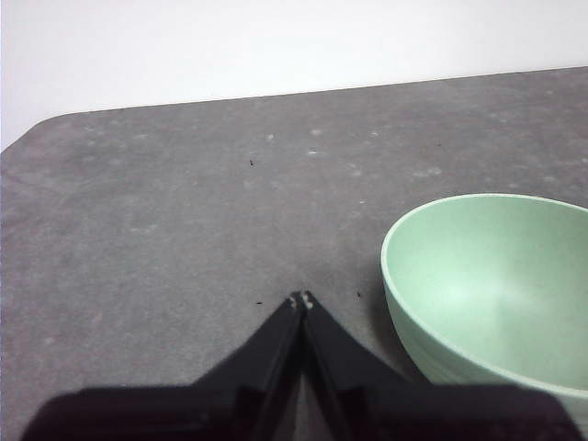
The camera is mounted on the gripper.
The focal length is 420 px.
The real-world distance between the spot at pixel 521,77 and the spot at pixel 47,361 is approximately 0.822 m.
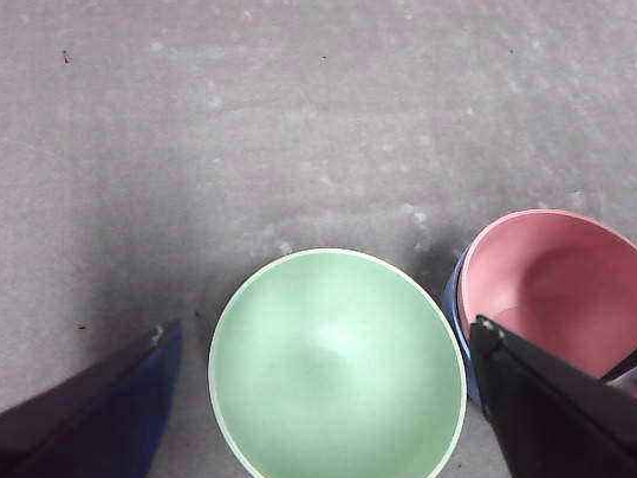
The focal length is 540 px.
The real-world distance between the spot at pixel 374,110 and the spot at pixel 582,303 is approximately 0.252 m.
